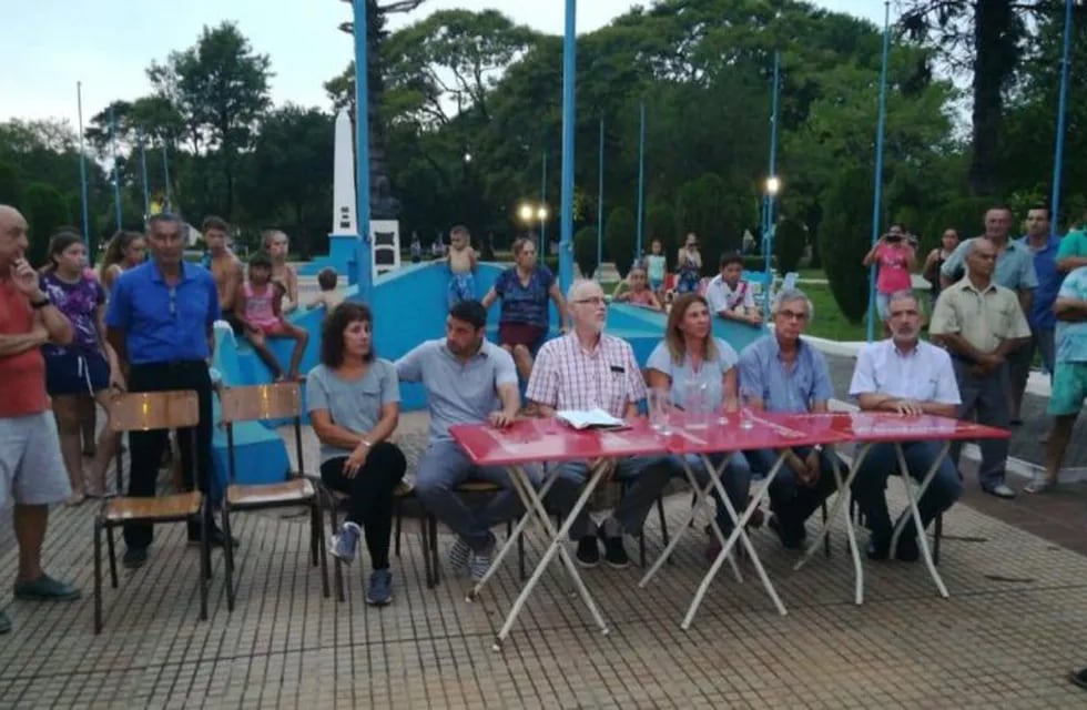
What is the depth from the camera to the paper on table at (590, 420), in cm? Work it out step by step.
Opposite edges: (555, 414), (625, 425)
True size parallel to the image plane ≈ 30.1 cm
Apparent size = √((625 − 555)² + (425 − 414)²) = 71 px
Focal length ≈ 1000 px
Depth = focal length × true size ÷ apparent size = 1000 × 30.1 ÷ 71 = 423.9 cm
